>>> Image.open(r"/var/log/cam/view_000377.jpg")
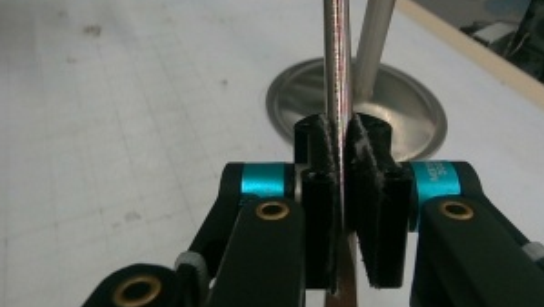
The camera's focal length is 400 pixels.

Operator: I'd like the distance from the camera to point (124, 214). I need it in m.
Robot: 0.239 metres.
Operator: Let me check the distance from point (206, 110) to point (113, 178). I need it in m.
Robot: 0.088 metres.
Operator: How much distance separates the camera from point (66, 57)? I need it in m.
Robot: 0.357 metres.
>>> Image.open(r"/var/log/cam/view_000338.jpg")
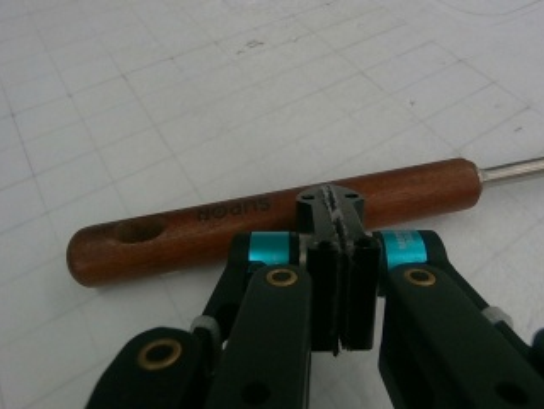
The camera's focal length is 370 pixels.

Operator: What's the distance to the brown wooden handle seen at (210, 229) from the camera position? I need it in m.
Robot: 0.105 metres.
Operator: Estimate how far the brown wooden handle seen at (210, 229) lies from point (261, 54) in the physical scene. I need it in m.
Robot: 0.113 metres.
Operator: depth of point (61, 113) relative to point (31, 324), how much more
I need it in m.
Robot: 0.051 metres.
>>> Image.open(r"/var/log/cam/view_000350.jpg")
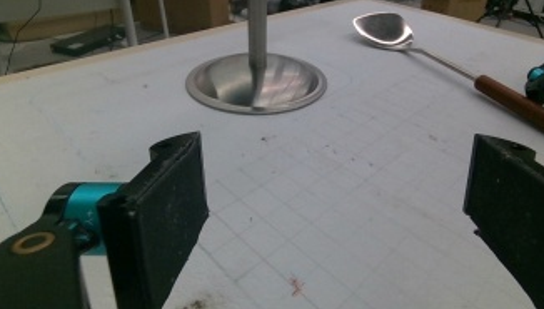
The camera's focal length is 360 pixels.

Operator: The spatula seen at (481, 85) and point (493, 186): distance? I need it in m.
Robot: 0.337 metres.
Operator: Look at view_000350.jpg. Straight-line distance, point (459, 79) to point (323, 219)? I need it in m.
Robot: 0.292 metres.
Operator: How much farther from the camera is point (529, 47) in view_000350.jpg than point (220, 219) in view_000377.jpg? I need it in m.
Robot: 0.430 metres.
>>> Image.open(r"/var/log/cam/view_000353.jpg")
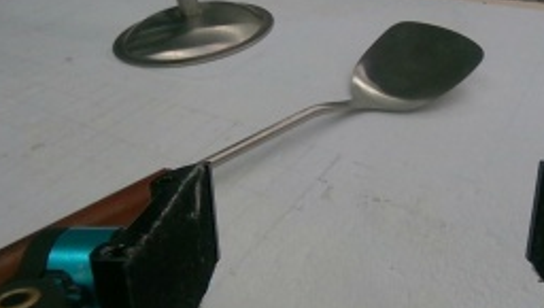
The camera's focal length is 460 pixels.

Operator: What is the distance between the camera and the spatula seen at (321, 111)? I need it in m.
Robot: 0.293 metres.
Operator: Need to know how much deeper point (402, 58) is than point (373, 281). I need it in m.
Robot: 0.117 metres.
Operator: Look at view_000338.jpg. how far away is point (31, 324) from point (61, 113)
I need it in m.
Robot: 0.092 metres.
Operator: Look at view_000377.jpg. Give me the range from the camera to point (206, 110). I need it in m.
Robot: 0.313 metres.
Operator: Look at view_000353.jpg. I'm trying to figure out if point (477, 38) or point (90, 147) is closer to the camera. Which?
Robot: Point (90, 147).
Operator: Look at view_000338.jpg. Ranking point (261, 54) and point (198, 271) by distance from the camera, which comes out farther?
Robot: Point (261, 54).
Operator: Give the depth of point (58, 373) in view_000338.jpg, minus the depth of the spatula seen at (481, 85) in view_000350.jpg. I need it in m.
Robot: -0.263 metres.
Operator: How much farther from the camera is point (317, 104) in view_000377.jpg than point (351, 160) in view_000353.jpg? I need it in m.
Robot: 0.062 metres.
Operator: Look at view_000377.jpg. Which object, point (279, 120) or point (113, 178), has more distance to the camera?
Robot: Point (279, 120).
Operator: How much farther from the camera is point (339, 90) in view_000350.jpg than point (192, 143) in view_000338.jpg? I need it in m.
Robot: 0.232 metres.
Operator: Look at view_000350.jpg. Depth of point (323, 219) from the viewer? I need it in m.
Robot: 0.234 metres.
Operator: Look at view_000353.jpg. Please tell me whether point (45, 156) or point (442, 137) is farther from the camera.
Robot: Point (45, 156).
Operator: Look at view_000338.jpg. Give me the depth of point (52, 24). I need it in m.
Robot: 0.200 metres.
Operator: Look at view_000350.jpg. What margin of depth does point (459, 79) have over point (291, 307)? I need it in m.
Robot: 0.226 metres.
